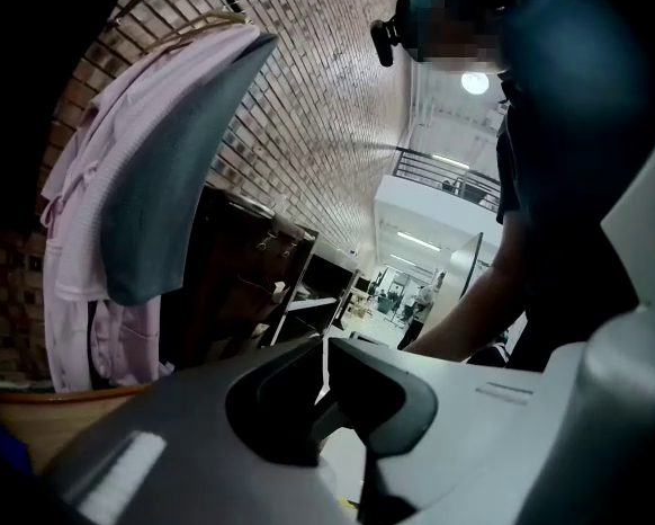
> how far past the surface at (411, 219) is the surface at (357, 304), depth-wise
4.6 ft
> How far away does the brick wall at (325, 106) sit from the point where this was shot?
3.0 ft
